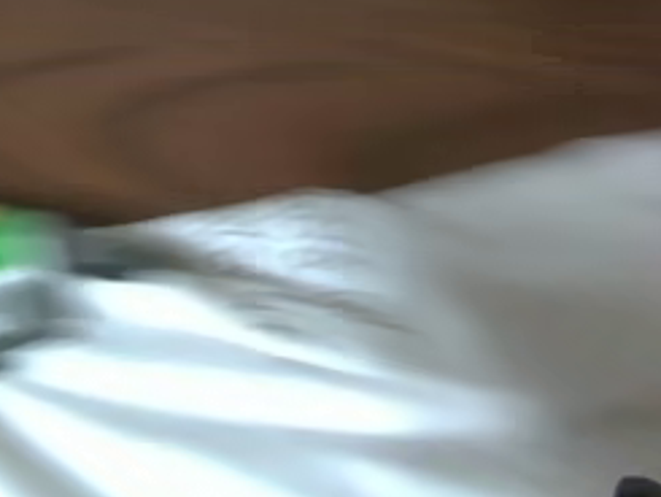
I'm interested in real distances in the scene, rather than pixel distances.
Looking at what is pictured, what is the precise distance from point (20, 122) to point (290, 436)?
17.6 cm

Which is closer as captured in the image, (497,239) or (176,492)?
(176,492)

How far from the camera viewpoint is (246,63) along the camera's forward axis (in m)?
0.365

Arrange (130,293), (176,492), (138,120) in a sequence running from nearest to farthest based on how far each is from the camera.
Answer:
(176,492)
(130,293)
(138,120)

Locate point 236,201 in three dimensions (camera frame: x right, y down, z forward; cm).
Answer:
(-3.7, -1.8, 33.9)

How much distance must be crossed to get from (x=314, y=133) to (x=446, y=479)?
139 mm

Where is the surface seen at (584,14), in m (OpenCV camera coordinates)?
(0.097, -0.092, 0.368)

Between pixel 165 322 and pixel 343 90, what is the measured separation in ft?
0.389

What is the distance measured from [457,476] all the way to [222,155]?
14.8 cm

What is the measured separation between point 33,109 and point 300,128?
116mm

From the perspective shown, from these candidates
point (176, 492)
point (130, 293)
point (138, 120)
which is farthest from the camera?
point (138, 120)

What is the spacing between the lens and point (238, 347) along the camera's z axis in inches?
12.36

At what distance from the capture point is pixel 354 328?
1.036 feet

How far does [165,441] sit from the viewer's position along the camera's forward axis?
11.81 inches

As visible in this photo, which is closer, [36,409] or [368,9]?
[36,409]

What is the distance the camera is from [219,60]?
0.367 m

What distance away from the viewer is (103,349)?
0.314m

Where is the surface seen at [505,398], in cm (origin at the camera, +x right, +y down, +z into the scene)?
(5.6, 4.9, 30.5)

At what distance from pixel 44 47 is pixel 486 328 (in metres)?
0.222

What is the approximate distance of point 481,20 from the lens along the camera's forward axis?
0.369m

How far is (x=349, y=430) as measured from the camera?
0.987 ft

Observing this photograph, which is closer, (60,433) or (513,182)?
(60,433)

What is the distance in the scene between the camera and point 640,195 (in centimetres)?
33.4
